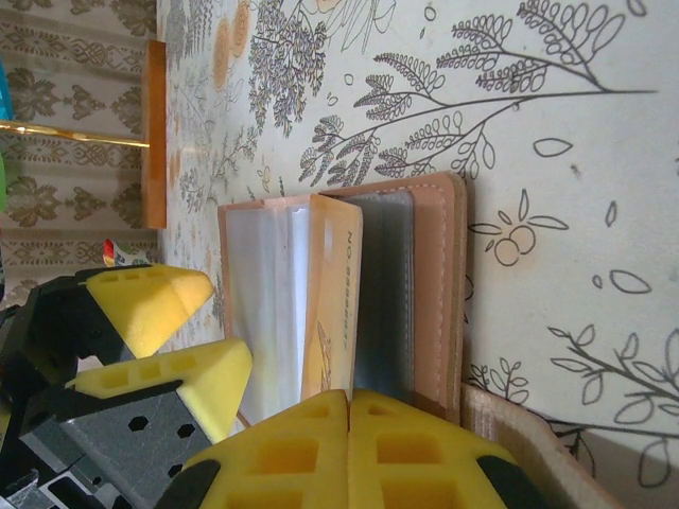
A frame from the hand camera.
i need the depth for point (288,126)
160 millimetres
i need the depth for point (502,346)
74 millimetres
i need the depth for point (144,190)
515 millimetres
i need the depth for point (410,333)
92 millimetres
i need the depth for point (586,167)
61 millimetres
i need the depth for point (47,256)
575 millimetres
